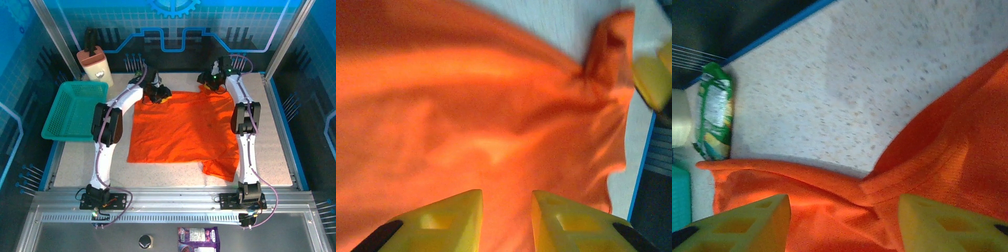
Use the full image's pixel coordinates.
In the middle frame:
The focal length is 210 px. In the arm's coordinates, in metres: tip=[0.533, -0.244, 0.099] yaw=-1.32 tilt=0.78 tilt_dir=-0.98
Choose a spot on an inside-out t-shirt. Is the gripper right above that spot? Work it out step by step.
Inside-out t-shirt: at (467, 105)
Going straight down, the gripper lands at: (433, 153)
Gap right in the image ≈ 0.030 m
Gap up in the image ≈ 0.034 m
Image right, in the arm's axes = (cos(yaw), sin(yaw)) = (cos(-1.32), sin(-1.32)) = (0.248, -0.969)
Image up, in the arm's axes = (-sin(yaw), cos(yaw)) = (0.969, 0.248)
Move = gap right × image right + gap up × image up = 0.030 × (0.248, -0.969) + 0.034 × (0.969, 0.248) = (0.040, -0.021) m
New position = tip + move = (0.533, -0.244) + (0.040, -0.021) = (0.573, -0.265) m
Length of the move = √(0.040² + (-0.021)²) = 0.045 m
Lined up (within 0.02 m)? 0.045 ≥ 0.02, so no
